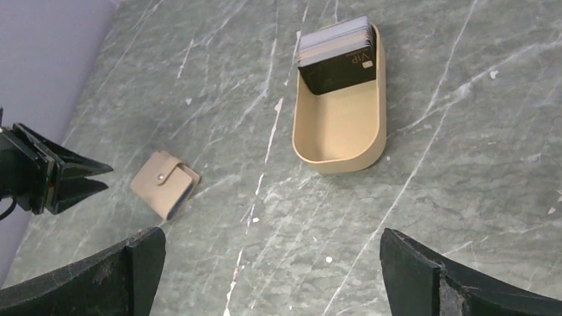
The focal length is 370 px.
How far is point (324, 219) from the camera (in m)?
0.433
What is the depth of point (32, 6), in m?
0.714
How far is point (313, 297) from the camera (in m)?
0.408
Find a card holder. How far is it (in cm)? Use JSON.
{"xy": [165, 180], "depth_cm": 56.6}
